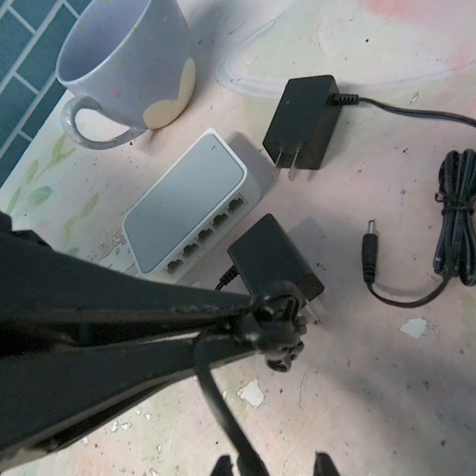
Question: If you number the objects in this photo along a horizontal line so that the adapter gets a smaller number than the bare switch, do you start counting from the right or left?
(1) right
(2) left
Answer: 1

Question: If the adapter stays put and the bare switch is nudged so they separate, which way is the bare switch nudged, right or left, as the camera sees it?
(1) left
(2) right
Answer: 1

